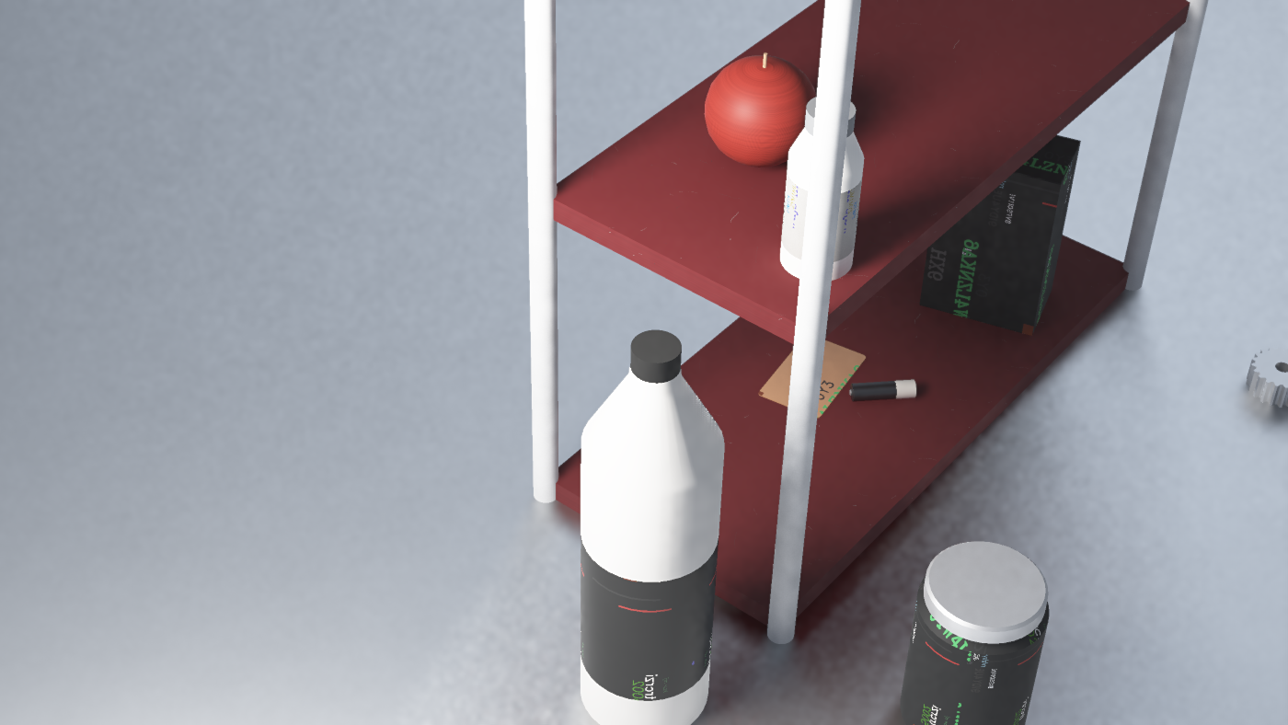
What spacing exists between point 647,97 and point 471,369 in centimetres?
41.6

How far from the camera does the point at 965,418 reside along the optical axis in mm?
1618

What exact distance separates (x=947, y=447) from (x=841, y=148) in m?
0.464

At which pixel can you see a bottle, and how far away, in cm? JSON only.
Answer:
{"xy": [649, 544], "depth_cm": 127.4}

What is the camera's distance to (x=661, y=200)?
138.2 cm

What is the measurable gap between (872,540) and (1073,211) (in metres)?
0.461

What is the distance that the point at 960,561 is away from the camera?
1.347 metres

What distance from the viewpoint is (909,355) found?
1672mm

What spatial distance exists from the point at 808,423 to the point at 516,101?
2.396 ft

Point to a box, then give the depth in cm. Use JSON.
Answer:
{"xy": [1006, 246], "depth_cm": 164.8}

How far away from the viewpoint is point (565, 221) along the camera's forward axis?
1384 millimetres

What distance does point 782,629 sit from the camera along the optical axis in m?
1.454

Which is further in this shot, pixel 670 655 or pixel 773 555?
pixel 773 555

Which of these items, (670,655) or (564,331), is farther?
(564,331)

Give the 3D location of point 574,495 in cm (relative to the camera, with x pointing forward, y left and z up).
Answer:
(154.7, 5.2, -9.9)

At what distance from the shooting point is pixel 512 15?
2072 millimetres

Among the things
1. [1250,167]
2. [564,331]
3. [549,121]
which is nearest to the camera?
[549,121]

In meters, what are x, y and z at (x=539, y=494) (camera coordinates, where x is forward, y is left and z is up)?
(1.559, 0.078, -0.099)

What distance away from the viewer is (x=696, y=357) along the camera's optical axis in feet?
5.461
